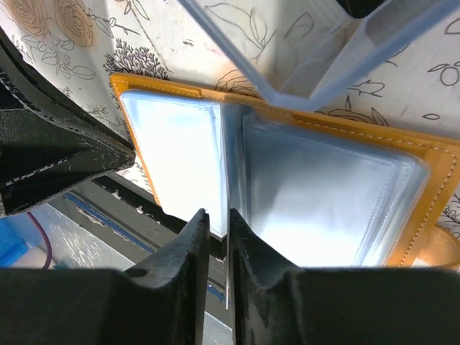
Q: What's the z-distance of the floral-print cloth at 441,90 from the camera?
A: Looks like 92 millimetres.
Q: Lateral shift needed to align the end effector with the floral-print cloth at 441,90?
A: Probably 67 millimetres right.
